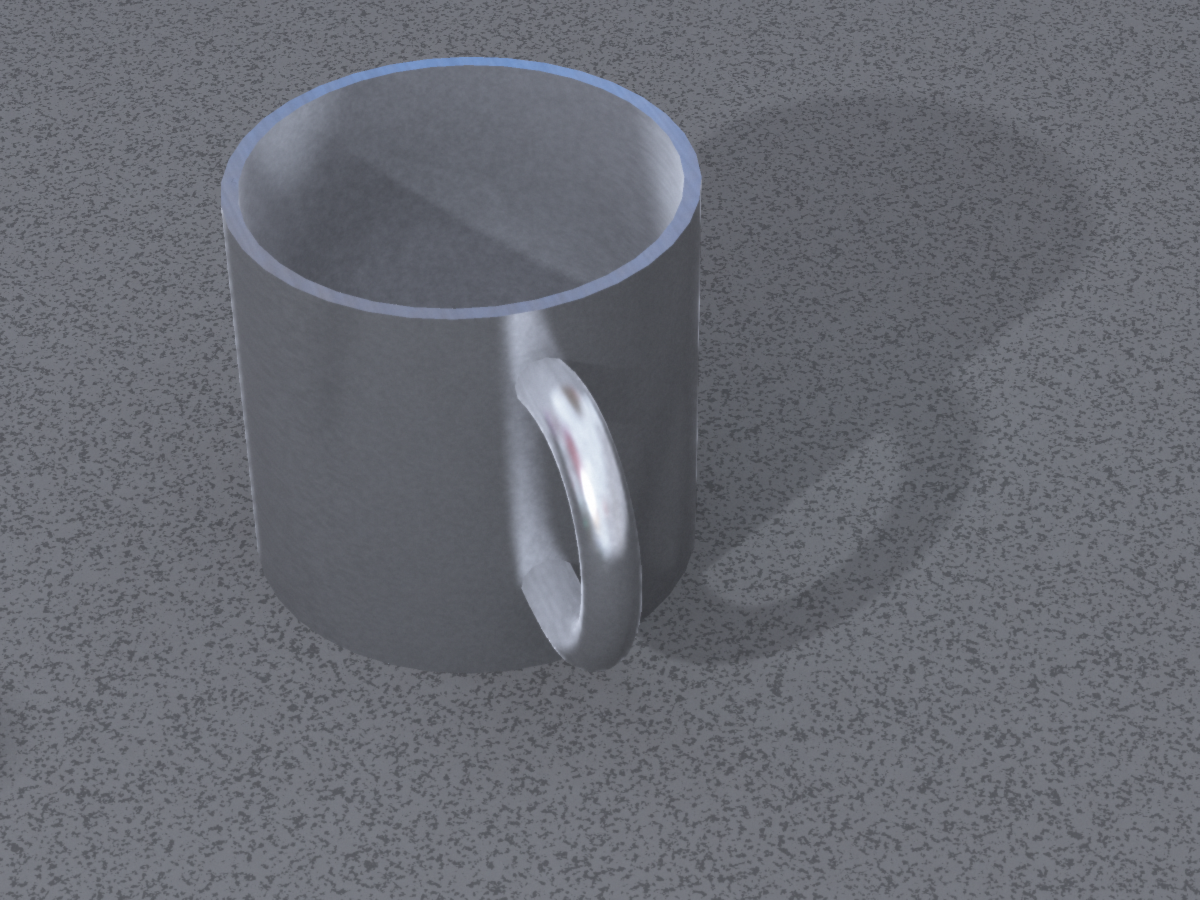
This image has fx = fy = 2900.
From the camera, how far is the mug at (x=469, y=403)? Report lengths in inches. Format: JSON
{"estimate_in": 19.0}

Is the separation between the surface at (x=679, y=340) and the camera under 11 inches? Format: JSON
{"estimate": false}

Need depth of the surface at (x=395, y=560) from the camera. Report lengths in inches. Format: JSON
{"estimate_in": 20.0}

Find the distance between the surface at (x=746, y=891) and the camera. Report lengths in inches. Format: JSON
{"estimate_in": 18.9}

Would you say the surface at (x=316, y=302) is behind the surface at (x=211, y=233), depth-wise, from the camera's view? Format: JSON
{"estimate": false}

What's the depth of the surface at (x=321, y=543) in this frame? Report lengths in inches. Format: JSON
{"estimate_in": 20.2}

